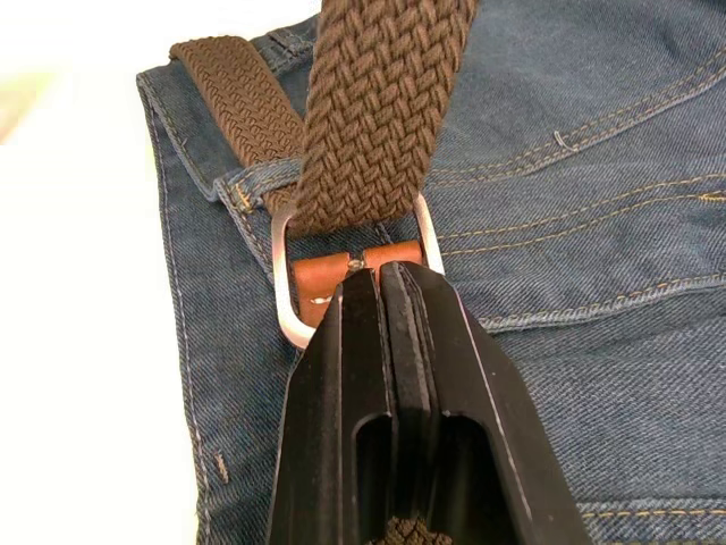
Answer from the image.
<question>Say the depth of the spot at column 326, row 91.</question>
<answer>Approx. 7.7 cm.</answer>
<question>Judging by depth only, is the spot at column 487, row 342 nearer to the viewer than the spot at column 673, row 340? Answer yes or no.</question>
<answer>Yes.</answer>
<question>Depth reading at the spot at column 135, row 299?</question>
<answer>Approx. 12.6 cm.</answer>
<question>Tell me how much more distant the spot at column 483, row 169 is than the spot at column 643, row 343.</question>
<answer>Approx. 4.5 cm.</answer>
<question>Find the distance between the spot at column 284, row 36 and the camera.</question>
<answer>Approx. 19.3 cm.</answer>
<question>From the spot at column 326, row 91, how far is the spot at column 135, row 299?</question>
<answer>Approx. 8.6 cm.</answer>
